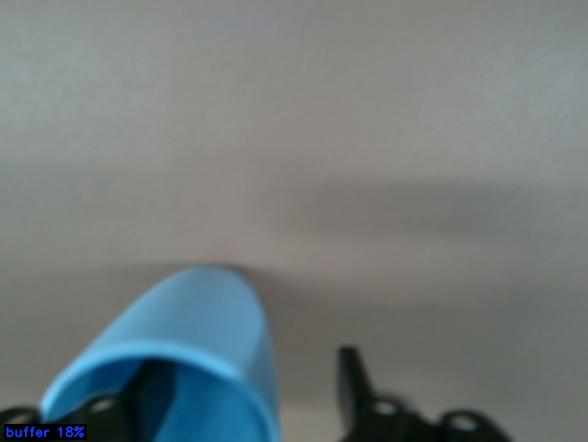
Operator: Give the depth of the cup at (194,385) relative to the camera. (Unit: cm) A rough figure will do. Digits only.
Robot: 19
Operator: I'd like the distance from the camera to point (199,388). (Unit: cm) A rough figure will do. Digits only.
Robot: 19
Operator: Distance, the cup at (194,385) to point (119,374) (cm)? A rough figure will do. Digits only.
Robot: 5
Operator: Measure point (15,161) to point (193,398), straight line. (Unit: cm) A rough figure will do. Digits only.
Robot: 15
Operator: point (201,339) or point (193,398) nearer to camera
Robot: point (201,339)
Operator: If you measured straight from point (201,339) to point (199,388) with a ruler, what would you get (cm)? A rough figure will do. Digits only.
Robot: 9
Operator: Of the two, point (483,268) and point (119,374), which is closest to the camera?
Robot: point (119,374)
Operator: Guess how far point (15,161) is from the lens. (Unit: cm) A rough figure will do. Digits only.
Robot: 21
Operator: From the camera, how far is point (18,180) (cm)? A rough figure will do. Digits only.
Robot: 21
